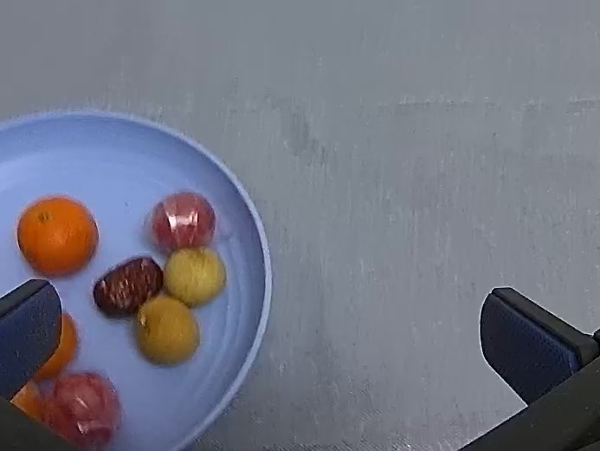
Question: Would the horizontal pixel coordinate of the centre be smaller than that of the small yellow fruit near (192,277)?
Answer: no

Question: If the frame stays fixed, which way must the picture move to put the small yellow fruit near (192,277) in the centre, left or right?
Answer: right

